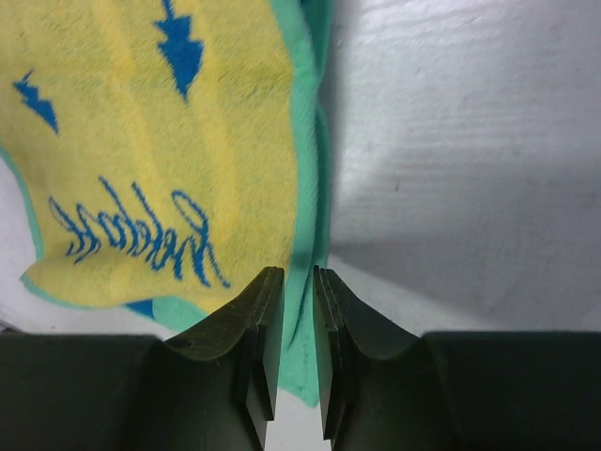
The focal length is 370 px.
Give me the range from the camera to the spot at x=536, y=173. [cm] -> Roughly 10.8 centimeters
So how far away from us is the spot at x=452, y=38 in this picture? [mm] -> Roughly 105 millimeters
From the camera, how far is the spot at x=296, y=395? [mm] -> Roughly 211 millimeters
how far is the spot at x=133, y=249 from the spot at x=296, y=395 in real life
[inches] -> Roughly 5.0 inches
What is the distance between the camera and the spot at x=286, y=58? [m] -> Roughly 0.125 meters
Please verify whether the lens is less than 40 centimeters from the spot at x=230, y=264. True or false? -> True
